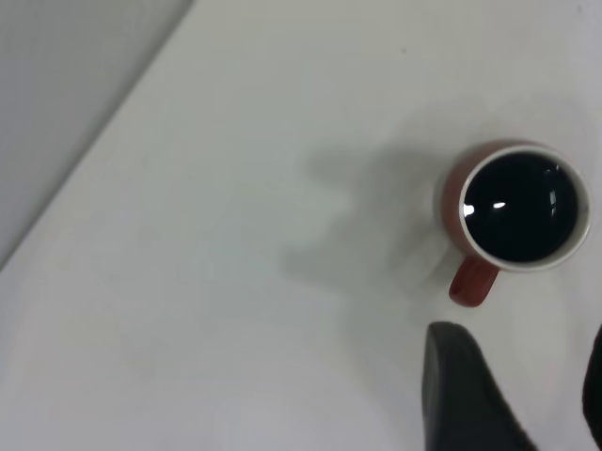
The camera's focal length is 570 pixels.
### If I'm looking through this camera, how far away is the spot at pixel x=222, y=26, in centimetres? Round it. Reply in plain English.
The spot at pixel x=222, y=26 is at a depth of 47 cm.

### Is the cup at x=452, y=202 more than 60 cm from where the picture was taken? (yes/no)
No

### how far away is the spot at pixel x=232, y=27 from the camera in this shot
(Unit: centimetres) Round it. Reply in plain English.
Seen from the camera, the spot at pixel x=232, y=27 lies at a depth of 47 cm.

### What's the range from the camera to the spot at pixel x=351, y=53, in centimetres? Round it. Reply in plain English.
The estimated depth of the spot at pixel x=351, y=53 from the camera is 46 cm.

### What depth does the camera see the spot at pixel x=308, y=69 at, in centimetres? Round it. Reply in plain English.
Seen from the camera, the spot at pixel x=308, y=69 lies at a depth of 46 cm.

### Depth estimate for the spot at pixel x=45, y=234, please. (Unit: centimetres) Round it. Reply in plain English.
The photo places the spot at pixel x=45, y=234 at a depth of 51 cm.

